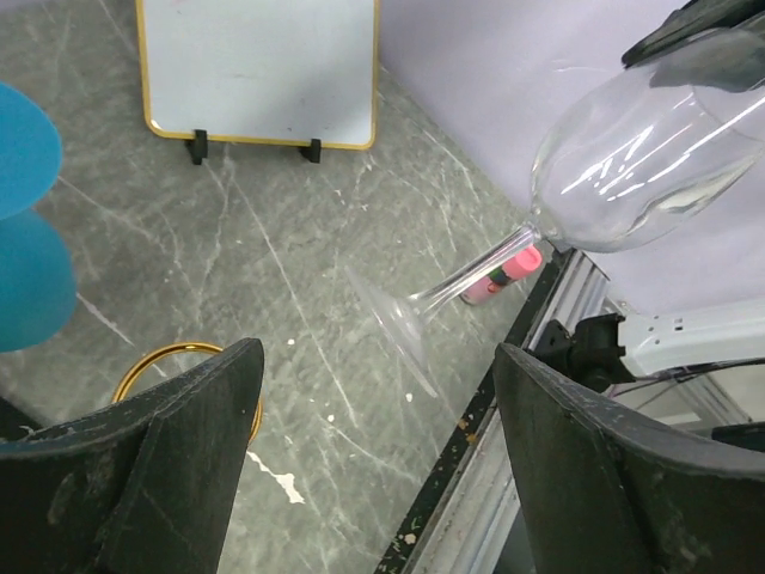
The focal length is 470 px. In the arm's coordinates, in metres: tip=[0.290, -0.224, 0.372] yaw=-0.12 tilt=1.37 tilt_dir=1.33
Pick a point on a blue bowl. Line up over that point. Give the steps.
Blue bowl: pixel (38, 287)
Where the gripper would land: (199, 462)
Offset right in the picture: about -0.132 m
Offset up in the picture: about 0.072 m
Picture right, in the arm's axes = (cos(yaw), sin(yaw)) = (cos(-0.12), sin(-0.12)) = (0.993, -0.120)
Picture up, in the arm's axes = (-sin(yaw), cos(yaw)) = (0.120, 0.993)
Move = offset right * picture right + offset up * picture up = -0.132 * (0.993, -0.120) + 0.072 * (0.120, 0.993) = (-0.122, 0.087) m
Goal = tip + move = (0.290, -0.224) + (-0.122, 0.087) = (0.168, -0.137) m
Length of the move = sqrt((-0.122)^2 + 0.087^2) = 0.150 m
Already lined up (within 0.02 m)? 0.150 >= 0.02, so no
